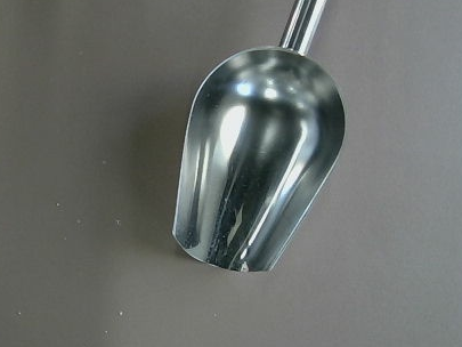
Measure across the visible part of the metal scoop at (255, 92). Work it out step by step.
True span ≈ 8.6 cm
Endpoints: (203, 82), (342, 110)
Span in pixels = √((342 - 203)² + (110 - 82)²) = 142 px
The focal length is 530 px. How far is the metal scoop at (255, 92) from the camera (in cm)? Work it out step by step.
Depth = focal length · true span / span in pixels = 530 · 8.6 / 142 = 32.1 cm
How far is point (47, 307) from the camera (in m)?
0.36
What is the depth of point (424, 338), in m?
0.36
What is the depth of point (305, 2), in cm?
31.7
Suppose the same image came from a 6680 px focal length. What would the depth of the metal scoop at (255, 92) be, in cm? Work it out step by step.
Depth = focal length · true span / span in pixels = 6680 · 8.6 / 142 = 404.6 cm
